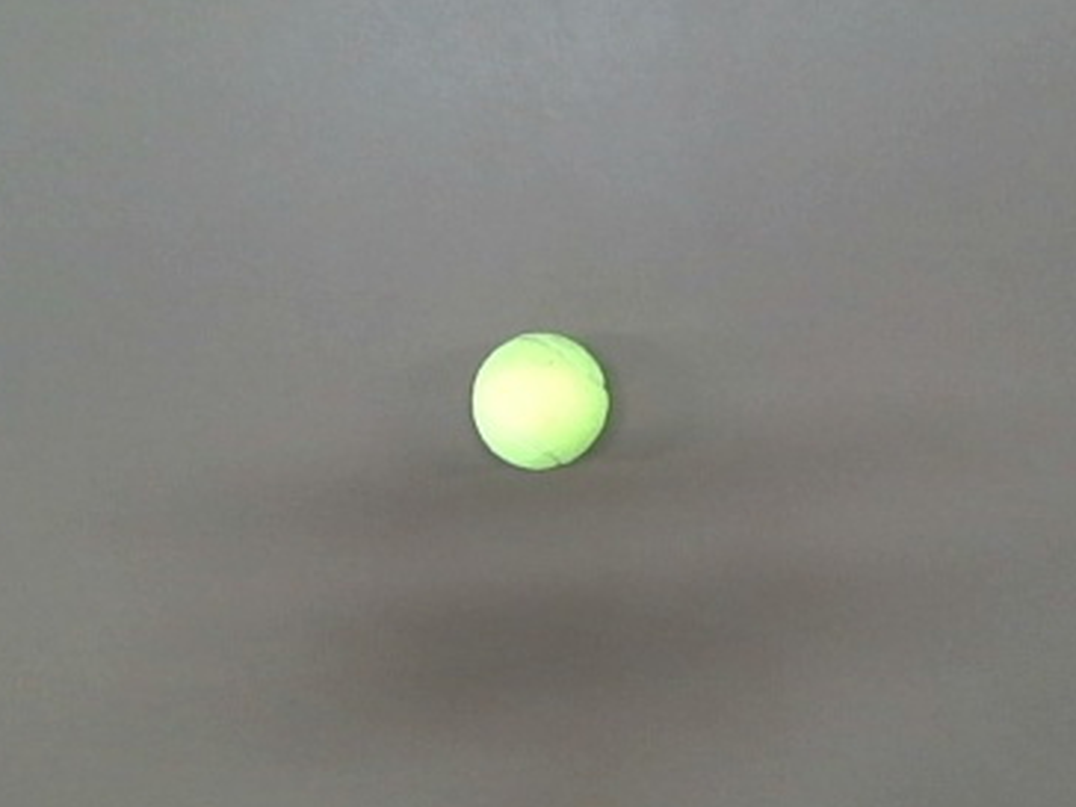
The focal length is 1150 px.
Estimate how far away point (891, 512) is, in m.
0.60
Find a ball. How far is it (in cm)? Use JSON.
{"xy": [539, 403], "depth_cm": 53.8}
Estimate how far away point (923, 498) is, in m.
0.60
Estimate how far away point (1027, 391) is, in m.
0.59
